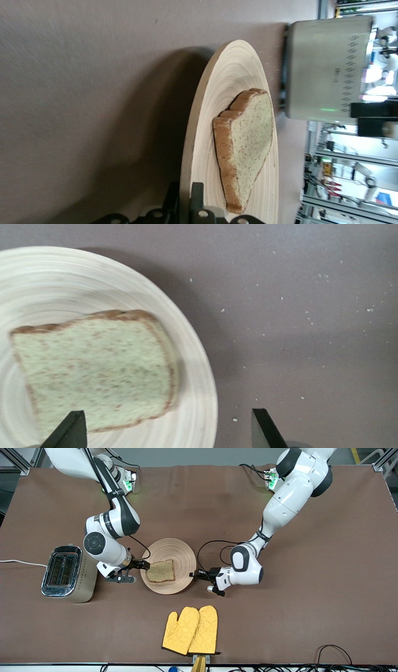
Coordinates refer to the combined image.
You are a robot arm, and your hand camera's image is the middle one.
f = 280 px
- distance from camera to the bread at (98, 369): 23.7 centimetres.
- dist the bread at (98, 369) to the plate at (39, 281): 9.3 centimetres.
- width of the bread at (98, 369): 12.9 centimetres.
- range to the plate at (39, 281): 24.6 centimetres.
